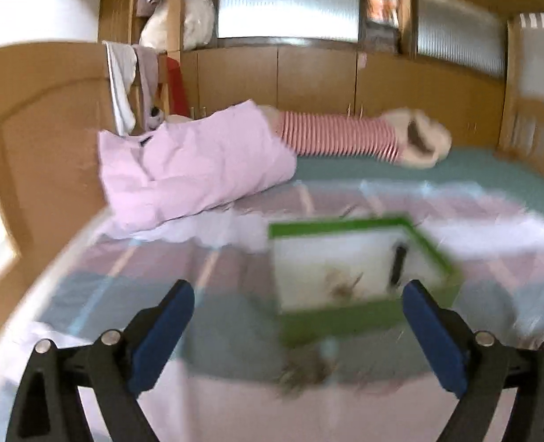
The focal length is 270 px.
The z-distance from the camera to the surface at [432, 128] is 40 inches.
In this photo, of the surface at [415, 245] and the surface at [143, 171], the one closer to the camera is the surface at [415, 245].
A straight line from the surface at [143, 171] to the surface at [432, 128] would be 45 inches long.
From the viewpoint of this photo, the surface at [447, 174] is 35 inches away.
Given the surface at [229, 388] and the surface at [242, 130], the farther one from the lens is the surface at [242, 130].
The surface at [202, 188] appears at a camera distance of 25 inches.
